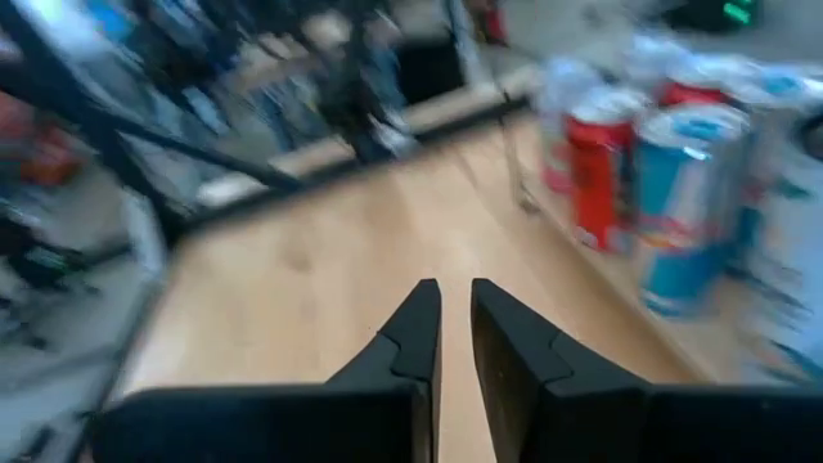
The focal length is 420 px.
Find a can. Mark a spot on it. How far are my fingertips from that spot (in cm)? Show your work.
Where the fingertips would meet: at (451, 303), depth ≈ 10.9 cm
Can: at (692, 135), depth ≈ 22.2 cm
Ahead = object depth − fingertip depth = 22.2 − 10.9 = 11.3 cm
Right of the fingertips ≈ 14.0 cm
Down from the fingertips ≈ -7.0 cm
Distance = √(ahead² + right² + down²) = √(11.3² + 14.0² + (-7.0)²) = 19.3 cm
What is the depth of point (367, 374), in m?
0.06
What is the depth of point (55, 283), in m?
0.72
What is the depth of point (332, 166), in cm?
71.6
